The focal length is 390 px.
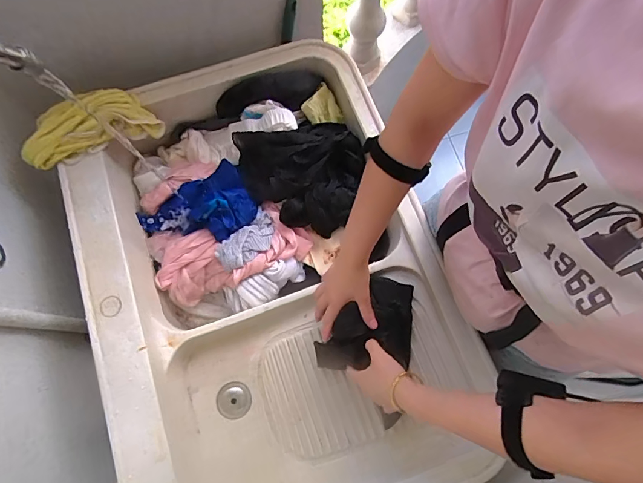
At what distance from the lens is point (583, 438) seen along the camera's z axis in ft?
1.078

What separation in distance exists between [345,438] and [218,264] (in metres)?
0.391

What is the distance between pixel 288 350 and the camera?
72.1cm

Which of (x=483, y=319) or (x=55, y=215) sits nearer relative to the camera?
(x=483, y=319)

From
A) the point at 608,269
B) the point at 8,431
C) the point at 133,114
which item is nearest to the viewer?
the point at 608,269

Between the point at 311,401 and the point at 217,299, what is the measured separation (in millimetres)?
285

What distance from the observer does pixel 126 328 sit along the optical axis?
625 millimetres

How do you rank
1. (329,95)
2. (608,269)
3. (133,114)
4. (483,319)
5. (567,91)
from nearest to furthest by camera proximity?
1. (567,91)
2. (608,269)
3. (483,319)
4. (133,114)
5. (329,95)

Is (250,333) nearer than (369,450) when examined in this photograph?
No

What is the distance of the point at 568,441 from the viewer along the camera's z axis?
0.336 metres

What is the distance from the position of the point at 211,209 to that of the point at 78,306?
388mm

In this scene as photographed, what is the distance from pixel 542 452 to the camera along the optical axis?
1.144 ft

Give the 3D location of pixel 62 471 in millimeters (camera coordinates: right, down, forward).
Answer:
(-418, 369, 617)

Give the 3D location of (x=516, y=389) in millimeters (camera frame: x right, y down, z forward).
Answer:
(217, 165, 434)

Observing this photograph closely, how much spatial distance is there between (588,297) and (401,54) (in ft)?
3.626

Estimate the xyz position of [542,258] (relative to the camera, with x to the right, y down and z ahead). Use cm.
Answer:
(17.9, 1.3, 31.6)

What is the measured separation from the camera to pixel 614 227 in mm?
246

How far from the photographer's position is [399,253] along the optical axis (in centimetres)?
68.4

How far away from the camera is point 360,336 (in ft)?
1.952

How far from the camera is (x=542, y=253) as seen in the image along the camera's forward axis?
31.4cm

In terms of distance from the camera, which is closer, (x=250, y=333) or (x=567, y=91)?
(x=567, y=91)

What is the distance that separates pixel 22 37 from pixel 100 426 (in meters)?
0.720

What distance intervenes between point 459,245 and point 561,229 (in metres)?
0.233
